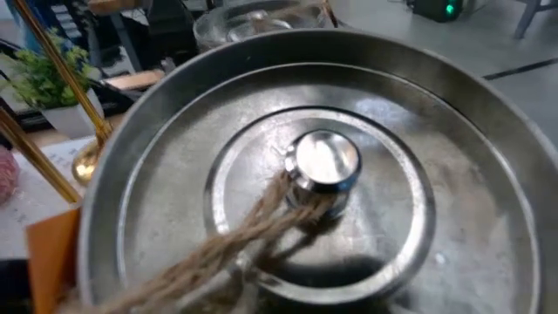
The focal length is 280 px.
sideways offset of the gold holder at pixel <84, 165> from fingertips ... Left 16 cm
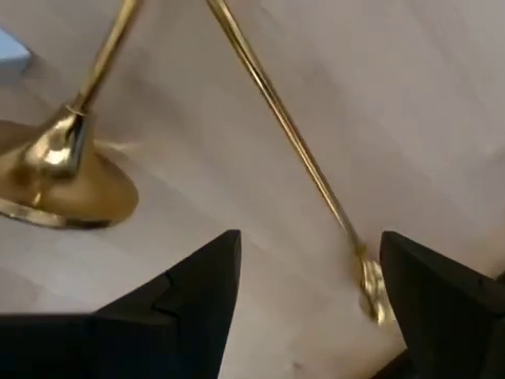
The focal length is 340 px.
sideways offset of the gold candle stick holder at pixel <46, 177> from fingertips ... Left 11 cm
